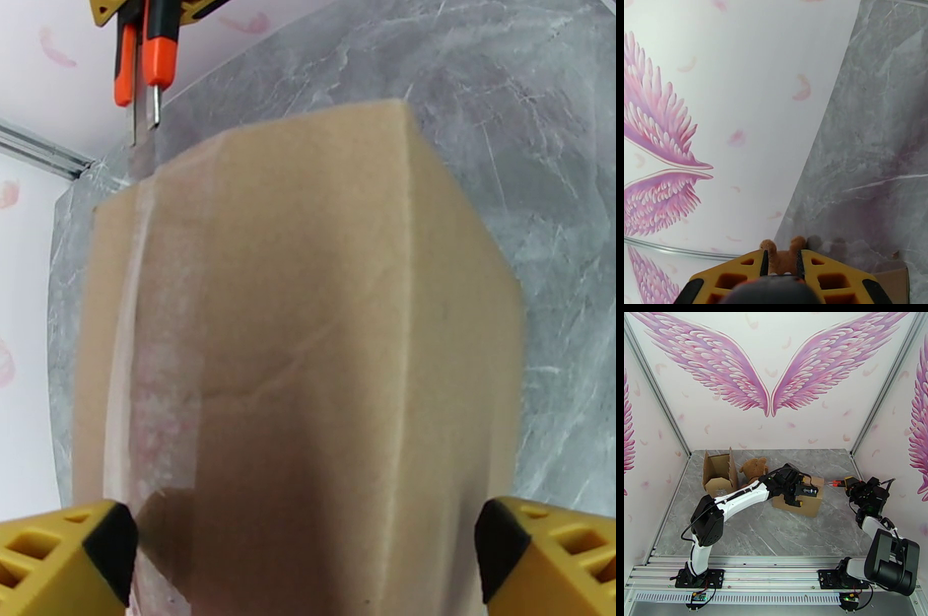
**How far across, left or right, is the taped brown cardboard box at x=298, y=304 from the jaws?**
Left by 0.5 cm.

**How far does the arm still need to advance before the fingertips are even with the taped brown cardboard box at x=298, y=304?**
2.0 cm.

